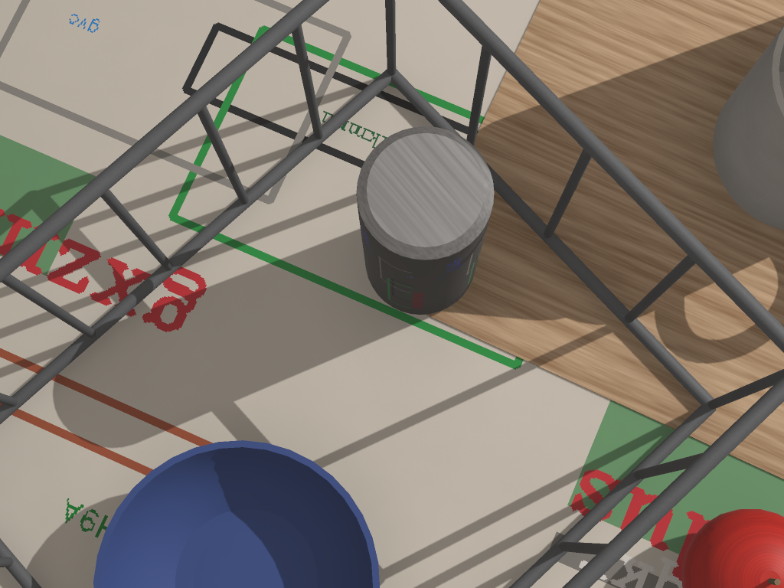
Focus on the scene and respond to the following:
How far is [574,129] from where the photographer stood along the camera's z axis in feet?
1.563

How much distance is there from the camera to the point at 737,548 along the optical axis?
0.550 meters

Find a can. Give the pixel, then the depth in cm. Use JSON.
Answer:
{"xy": [423, 217], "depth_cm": 49.2}

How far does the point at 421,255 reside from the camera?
1.615ft

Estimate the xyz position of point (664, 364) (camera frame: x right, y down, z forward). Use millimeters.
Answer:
(129, 33, 610)

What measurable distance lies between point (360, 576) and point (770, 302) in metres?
0.235

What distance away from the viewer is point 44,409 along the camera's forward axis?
61.5 cm

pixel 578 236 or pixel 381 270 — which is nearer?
pixel 381 270

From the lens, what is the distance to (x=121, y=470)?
61.0 cm

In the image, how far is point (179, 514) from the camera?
1.943 feet

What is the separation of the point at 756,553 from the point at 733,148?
0.185m

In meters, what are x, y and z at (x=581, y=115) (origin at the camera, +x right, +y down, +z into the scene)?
(0.094, -0.088, 0.639)

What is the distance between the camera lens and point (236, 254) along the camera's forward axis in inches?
24.74

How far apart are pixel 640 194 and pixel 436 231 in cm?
7.7

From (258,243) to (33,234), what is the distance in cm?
17.2

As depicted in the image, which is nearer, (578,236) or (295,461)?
(295,461)

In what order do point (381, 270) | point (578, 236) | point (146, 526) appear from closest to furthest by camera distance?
point (381, 270) → point (146, 526) → point (578, 236)

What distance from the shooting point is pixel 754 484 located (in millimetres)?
606
